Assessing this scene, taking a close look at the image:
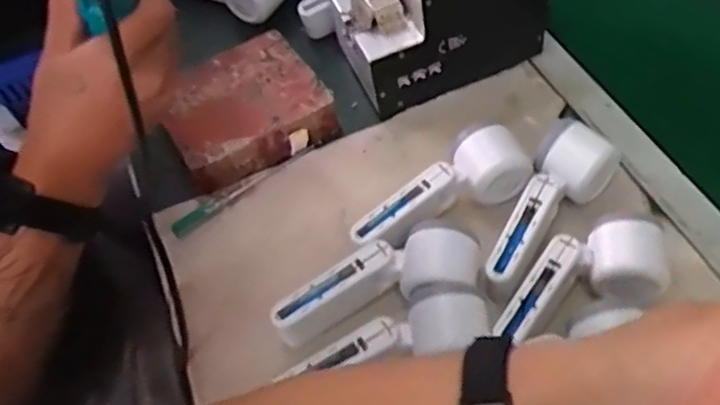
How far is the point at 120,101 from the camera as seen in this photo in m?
0.423

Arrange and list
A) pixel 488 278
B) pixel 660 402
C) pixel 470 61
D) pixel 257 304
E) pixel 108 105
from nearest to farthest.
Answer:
pixel 660 402 → pixel 108 105 → pixel 488 278 → pixel 257 304 → pixel 470 61

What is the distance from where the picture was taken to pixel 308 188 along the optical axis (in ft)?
2.009

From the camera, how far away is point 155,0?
1.421 ft

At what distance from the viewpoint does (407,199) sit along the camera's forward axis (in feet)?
1.769

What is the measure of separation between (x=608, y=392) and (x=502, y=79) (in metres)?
0.395

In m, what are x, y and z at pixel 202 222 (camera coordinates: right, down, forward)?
(-0.134, 0.017, 0.585)

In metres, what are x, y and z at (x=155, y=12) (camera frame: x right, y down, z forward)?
(-0.129, -0.121, 0.432)

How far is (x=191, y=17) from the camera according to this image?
0.805m

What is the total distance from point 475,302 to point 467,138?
0.147m

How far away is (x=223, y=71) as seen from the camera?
2.134 feet

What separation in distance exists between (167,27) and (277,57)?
0.678ft

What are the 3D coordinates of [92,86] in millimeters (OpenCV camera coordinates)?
(-163, -72, 421)

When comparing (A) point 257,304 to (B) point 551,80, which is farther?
(B) point 551,80

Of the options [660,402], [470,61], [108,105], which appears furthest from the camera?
[470,61]

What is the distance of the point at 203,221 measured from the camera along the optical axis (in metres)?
0.585

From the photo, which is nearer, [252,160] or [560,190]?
[560,190]

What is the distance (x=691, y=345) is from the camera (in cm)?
30.5

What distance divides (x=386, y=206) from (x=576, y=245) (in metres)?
0.153

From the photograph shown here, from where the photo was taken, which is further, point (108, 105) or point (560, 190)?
point (560, 190)

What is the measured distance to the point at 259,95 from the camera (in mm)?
623

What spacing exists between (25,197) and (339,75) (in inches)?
14.04

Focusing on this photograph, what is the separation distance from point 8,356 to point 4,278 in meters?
0.050
